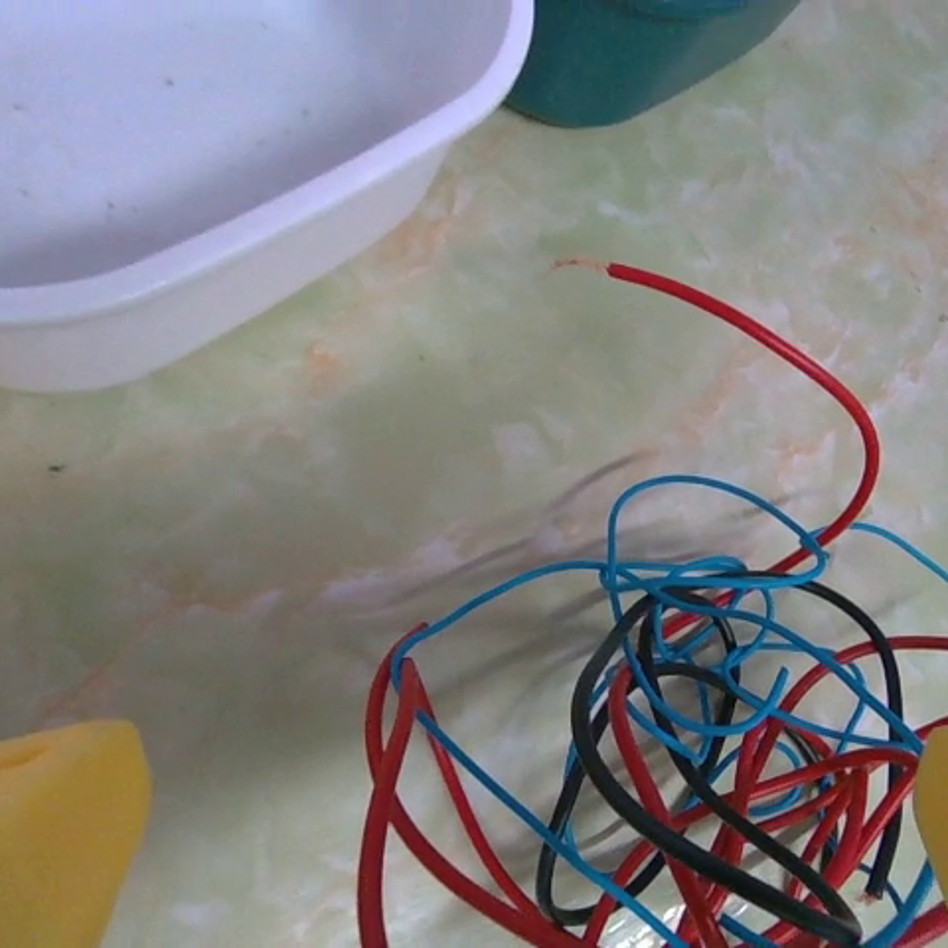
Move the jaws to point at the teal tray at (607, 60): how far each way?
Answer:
1.9 cm to the right, 6.8 cm up
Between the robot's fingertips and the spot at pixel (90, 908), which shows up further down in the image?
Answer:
the spot at pixel (90, 908)
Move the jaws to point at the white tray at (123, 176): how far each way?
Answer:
10.4 cm to the left, 4.3 cm up
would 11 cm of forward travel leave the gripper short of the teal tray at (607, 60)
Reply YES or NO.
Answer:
YES
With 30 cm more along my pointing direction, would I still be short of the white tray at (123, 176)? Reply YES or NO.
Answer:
NO
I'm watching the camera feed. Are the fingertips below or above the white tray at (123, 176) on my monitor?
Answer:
below
